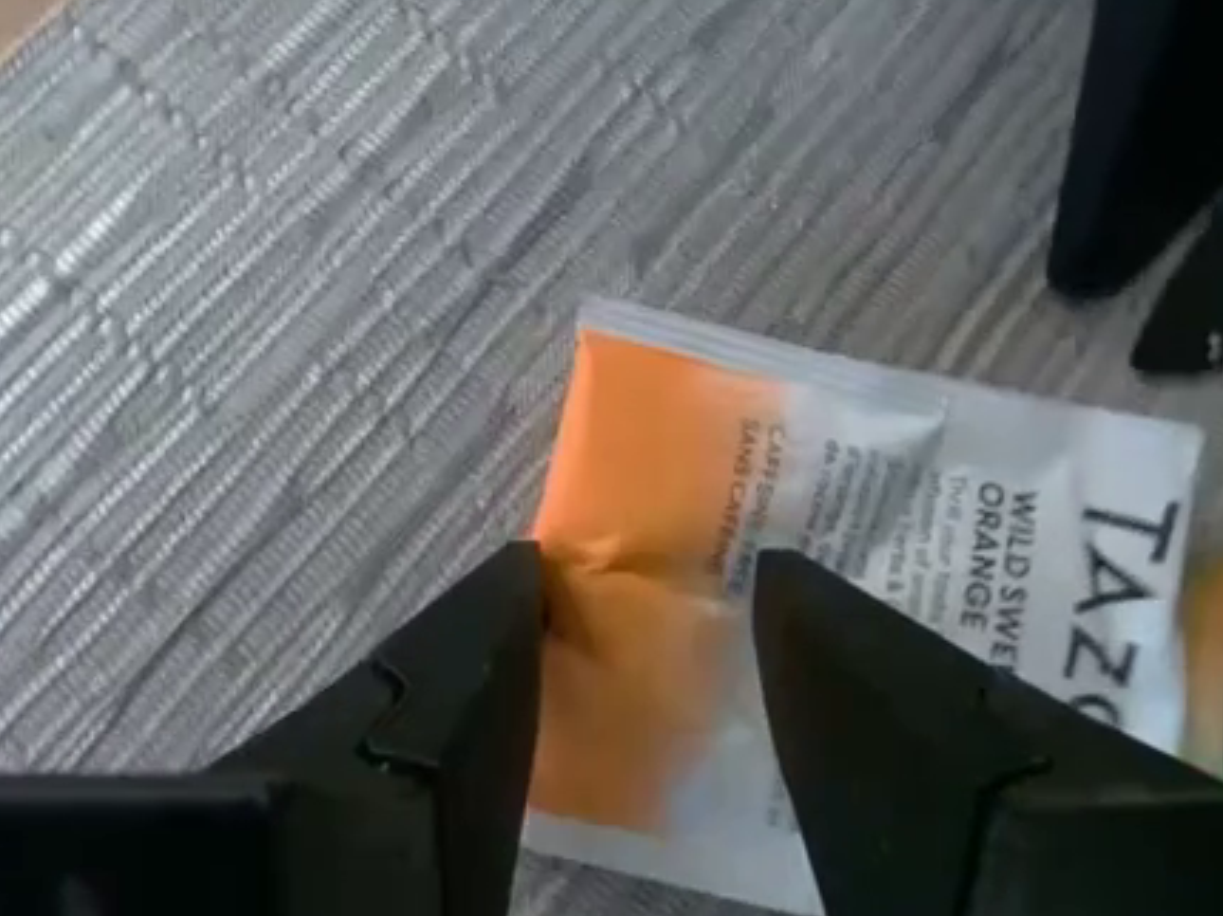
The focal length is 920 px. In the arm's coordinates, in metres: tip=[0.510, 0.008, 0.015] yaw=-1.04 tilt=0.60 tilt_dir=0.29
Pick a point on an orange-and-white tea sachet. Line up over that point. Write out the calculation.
Orange-and-white tea sachet: pixel (888, 556)
Spot straight below the gripper: (665, 595)
Gap right in the picture: about 0.029 m
Gap up in the picture: about 0.005 m
Picture right, in the arm's axes = (cos(yaw), sin(yaw)) = (cos(-1.04), sin(-1.04)) = (0.506, -0.862)
Picture up, in the arm's axes = (-sin(yaw), cos(yaw)) = (0.862, 0.506)
Move = gap right * picture right + gap up * picture up = 0.029 * (0.506, -0.862) + 0.005 * (0.862, 0.506) = (0.019, -0.022) m
Target = tip + move = (0.510, 0.008) + (0.019, -0.022) = (0.529, -0.014) m
Length of the move = sqrt(0.019^2 + (-0.022)^2) = 0.029 m
Lined up already (within 0.02 m)? 0.029 >= 0.02, so no
